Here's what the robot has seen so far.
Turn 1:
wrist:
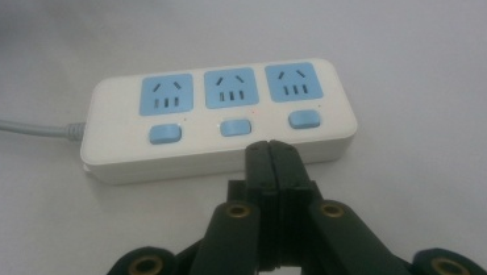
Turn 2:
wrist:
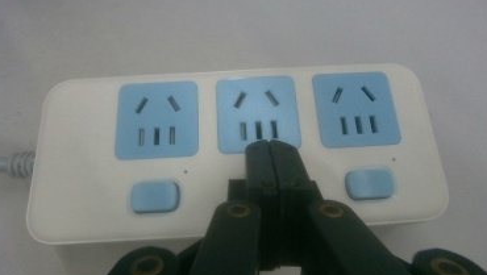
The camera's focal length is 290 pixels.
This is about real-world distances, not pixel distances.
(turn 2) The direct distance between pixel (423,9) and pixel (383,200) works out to 13.6cm.
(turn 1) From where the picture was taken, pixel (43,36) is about 27.2cm away.
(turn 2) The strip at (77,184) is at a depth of 11.1cm.
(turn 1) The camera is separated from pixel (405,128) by 20.8cm.
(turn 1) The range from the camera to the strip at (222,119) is 17.6cm.
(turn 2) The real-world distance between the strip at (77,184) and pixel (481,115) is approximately 20.2cm.
